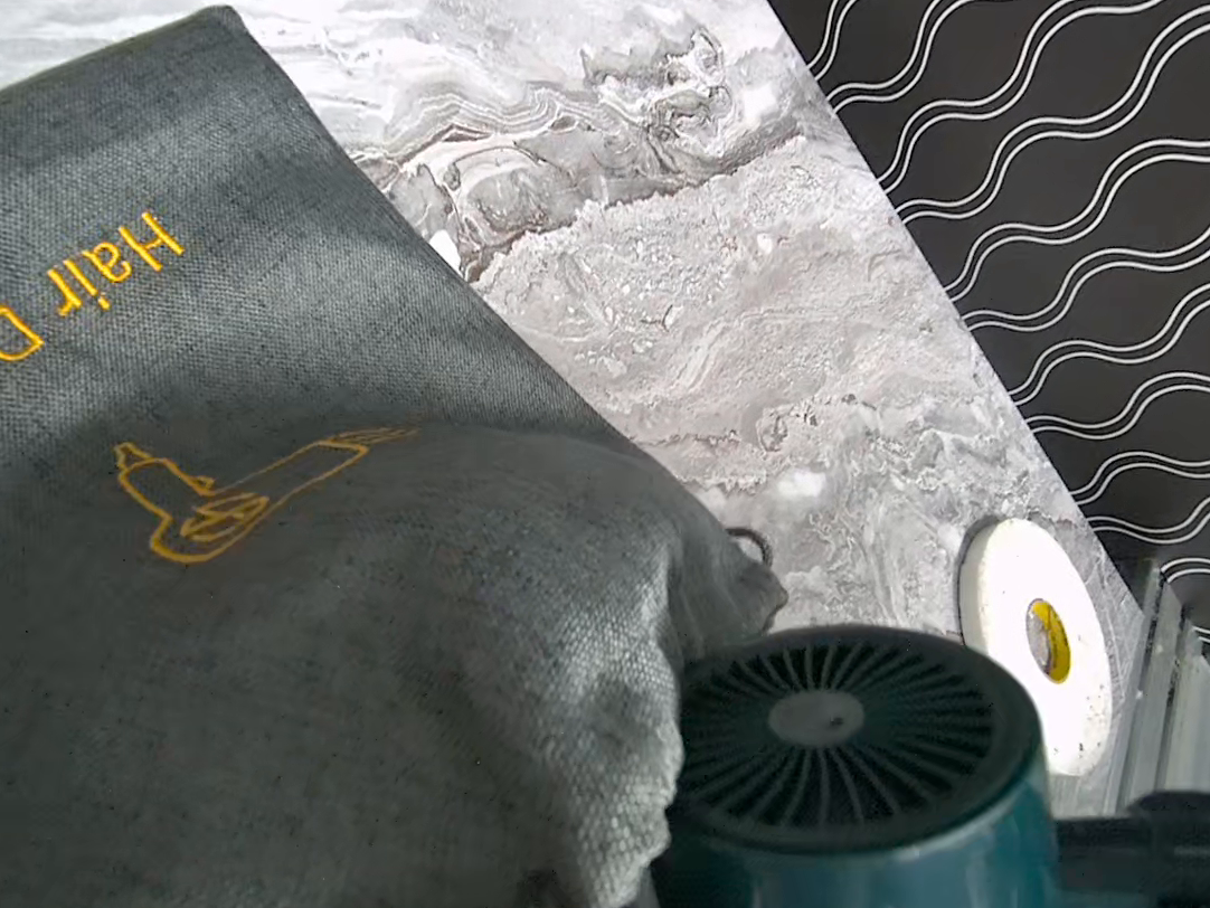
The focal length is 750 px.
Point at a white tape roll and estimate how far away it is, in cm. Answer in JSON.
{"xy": [1030, 618], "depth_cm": 39.6}
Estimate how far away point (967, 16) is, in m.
0.423
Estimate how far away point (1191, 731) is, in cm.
47.5
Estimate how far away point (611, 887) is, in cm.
8.8
